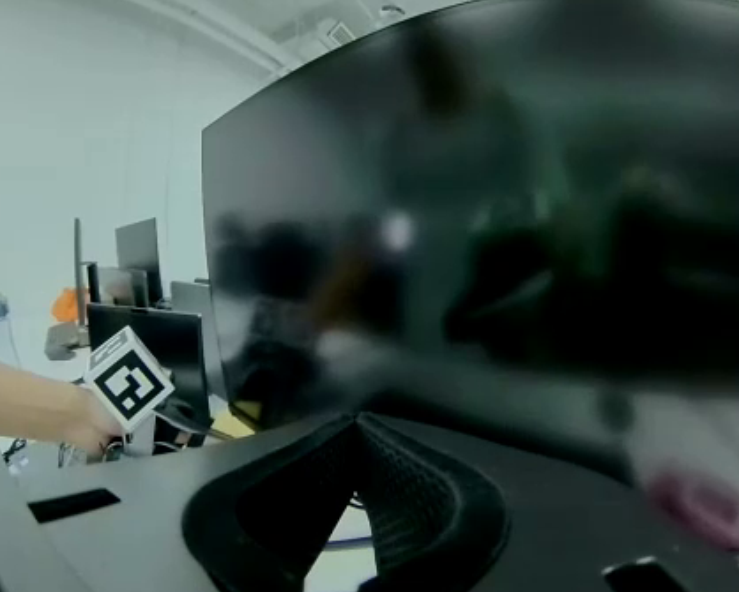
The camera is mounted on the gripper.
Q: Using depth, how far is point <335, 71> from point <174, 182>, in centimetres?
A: approx. 214.6 cm
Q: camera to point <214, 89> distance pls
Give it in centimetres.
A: approx. 169.7 cm
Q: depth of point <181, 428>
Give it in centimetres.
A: approx. 24.0 cm
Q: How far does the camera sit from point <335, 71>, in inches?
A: approx. 5.8 in
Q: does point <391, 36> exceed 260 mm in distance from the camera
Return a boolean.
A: false
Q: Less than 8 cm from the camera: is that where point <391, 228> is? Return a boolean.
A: false
